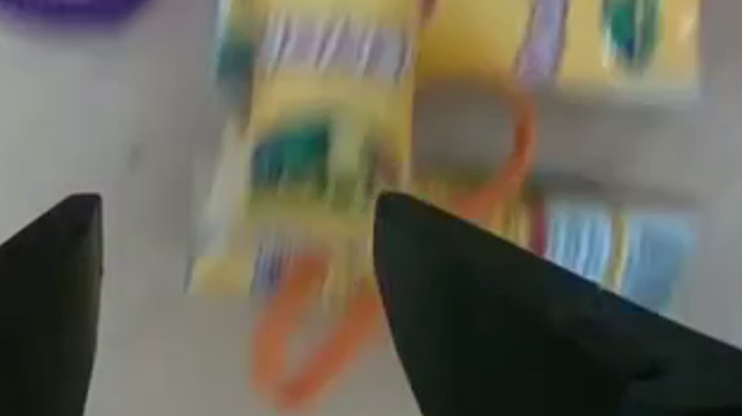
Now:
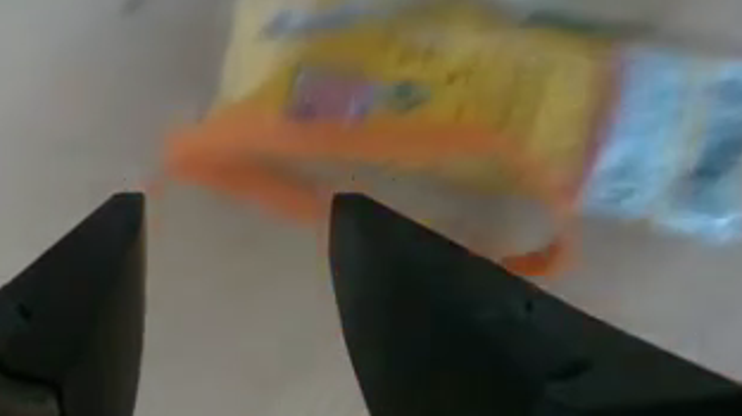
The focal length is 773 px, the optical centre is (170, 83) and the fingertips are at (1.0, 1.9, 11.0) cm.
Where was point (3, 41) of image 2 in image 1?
[22, 188]
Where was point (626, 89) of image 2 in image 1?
[552, 240]
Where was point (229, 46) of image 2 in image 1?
[206, 206]
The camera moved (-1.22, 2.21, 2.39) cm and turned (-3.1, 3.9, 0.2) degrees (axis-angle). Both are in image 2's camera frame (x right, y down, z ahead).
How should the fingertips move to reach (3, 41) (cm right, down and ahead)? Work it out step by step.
In image 1: (22, 188)
Lens distortion: small
With the camera's turn undone = (22, 188) rotated by (3.1, -3.9, -0.2) degrees = (-32, 148)
Parallax in y = 148 - 41 = 107 px
Pixels from centre = 148 - 83 = 65 px
Depth = (focal length · move down - pixels from centre · move ahead) / parallax = (773 · 2.21 - 65 · 2.39) / 107 = (1708.33 - 155.35) / 107 = 1552.98 / 107 = 14.5 cm
Right of the camera = (x - centre x) · depth / focal length = (3 - 170) · 14.5 / 773 = -3.1 cm
Down from the camera = (y - centre y) · depth / focal length = (41 - 83) · 14.5 / 773 = -0.8 cm
From the fingertips = (right, down, depth) - fingertips = (-3.1, -0.8, 14.5) - (1.0, 1.9, 11.0) = (-4.1, -2.7, 3.5) cm
Between the fingers? no
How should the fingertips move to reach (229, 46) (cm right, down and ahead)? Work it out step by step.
In image 1: (206, 206)
Lens distortion: small
With the camera's turn undone = (206, 206) rotated by (3.1, -3.9, -0.2) degrees = (154, 163)
Parallax in y = 163 - 46 = 117 px
Pixels from centre = 163 - 83 = 80 px
Depth = (focal length · move down - pixels from centre · move ahead) / parallax = (773 · 2.21 - 80 · 2.39) / 117 = (1708.33 - 191.2) / 117 = 1517.13 / 117 = 13.0 cm
Right of the camera = (x - centre x) · depth / focal length = (229 - 170) · 13.0 / 773 = 1.0 cm
Down from the camera = (y - centre y) · depth / focal length = (46 - 83) · 13.0 / 773 = -0.6 cm
From the fingertips = (right, down, depth) - fingertips = (1.0, -0.6, 13.0) - (1.0, 1.9, 11.0) = (0.0, -2.5, 2.0) cm
Between the fingers? no
